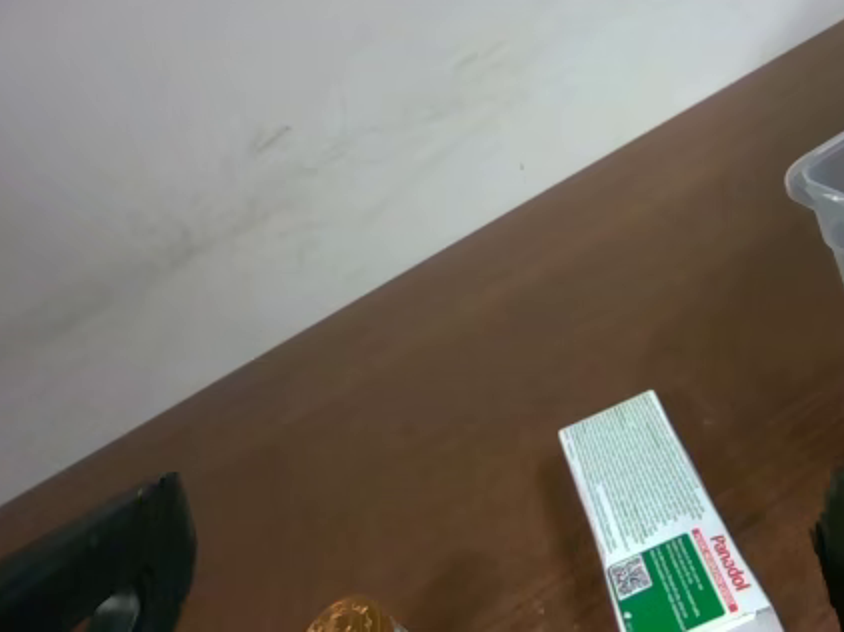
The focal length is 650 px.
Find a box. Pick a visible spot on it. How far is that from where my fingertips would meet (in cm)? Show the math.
Where the fingertips would meet: pixel (506, 504), depth: about 9.5 cm
Box: pixel (677, 571), depth: about 23.3 cm
Forward = object depth - fingertip depth = 23.3 - 9.5 = 13.8 cm
Right of the fingertips: about 6.0 cm
Down from the fingertips: about 7.3 cm
Total distance = sqrt(forward^2 + right^2 + down^2) = sqrt(13.8^2 + 6.0^2 + 7.3^2) = 16.7 cm
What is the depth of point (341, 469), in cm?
42.5
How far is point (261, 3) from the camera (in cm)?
52.4
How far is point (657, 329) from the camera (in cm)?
39.4
